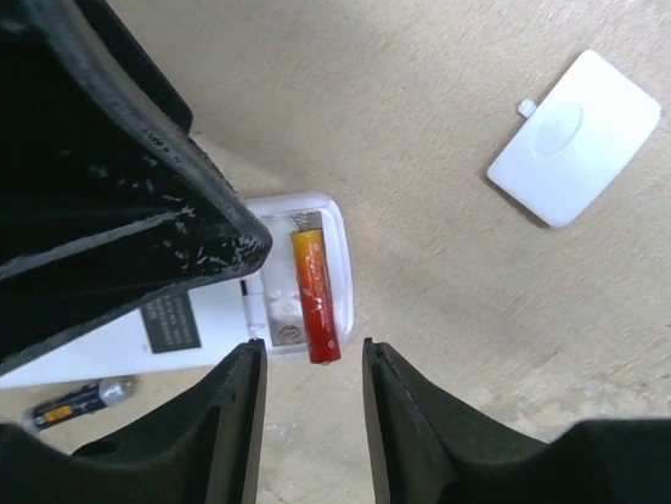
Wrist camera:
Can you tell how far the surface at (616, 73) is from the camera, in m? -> 0.163m
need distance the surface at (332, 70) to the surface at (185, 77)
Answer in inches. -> 1.8in
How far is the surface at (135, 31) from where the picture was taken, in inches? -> 6.2in
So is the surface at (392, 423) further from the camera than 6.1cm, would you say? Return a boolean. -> true
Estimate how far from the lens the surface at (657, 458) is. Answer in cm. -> 3.3cm
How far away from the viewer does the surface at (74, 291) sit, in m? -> 0.099m
